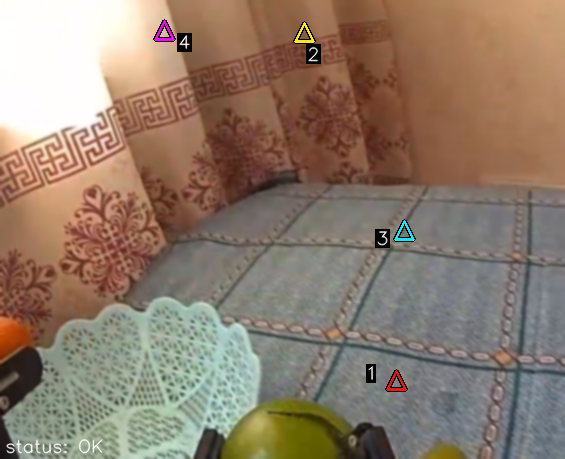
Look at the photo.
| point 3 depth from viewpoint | 19 inches. |
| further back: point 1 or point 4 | Point 4. |
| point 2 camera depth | 31 inches. |
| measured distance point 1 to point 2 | 26 inches. |
